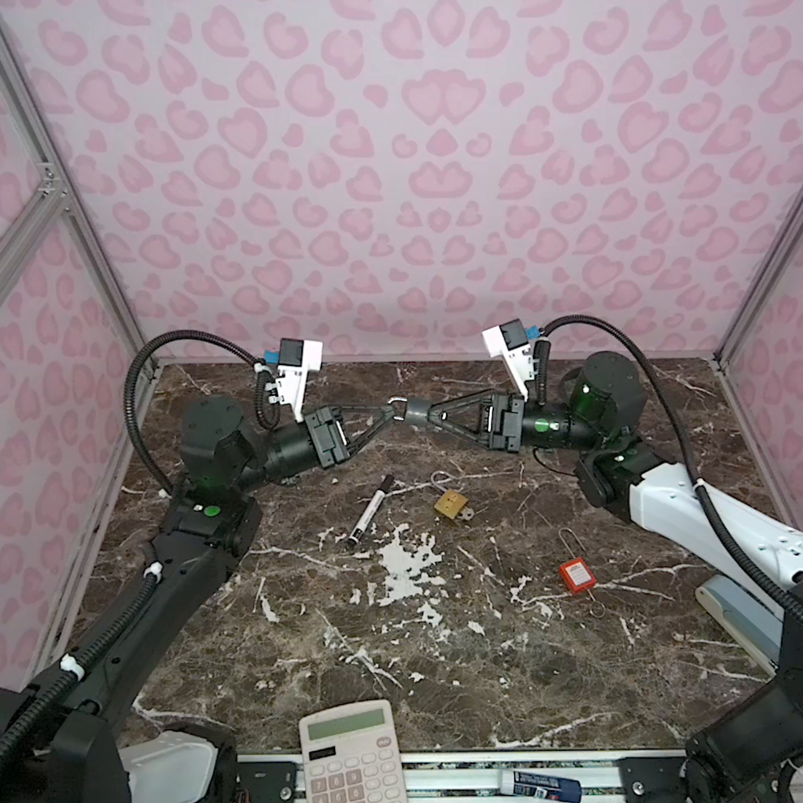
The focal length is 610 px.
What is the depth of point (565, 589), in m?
0.917
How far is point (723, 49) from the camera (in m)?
0.840
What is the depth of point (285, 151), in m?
0.948
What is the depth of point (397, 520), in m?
0.997
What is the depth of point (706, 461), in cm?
106.7
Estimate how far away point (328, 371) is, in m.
1.211
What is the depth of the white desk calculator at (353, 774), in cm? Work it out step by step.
Endpoints: (305, 782), (401, 767)
Physical size ~ 11.8 cm
Apparent size = sqrt((401 - 305)**2 + (782 - 767)**2) = 97 px
Distance from the camera = focal length * physical size / apparent size = 610 * 11.8 / 97 = 74.2 cm
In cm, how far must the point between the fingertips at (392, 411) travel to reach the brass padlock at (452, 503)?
35.9
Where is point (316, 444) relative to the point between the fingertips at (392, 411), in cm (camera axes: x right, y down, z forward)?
-7.6, 3.3, -6.7
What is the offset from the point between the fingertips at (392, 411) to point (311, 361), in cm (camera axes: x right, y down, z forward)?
-8.7, -5.5, -3.2
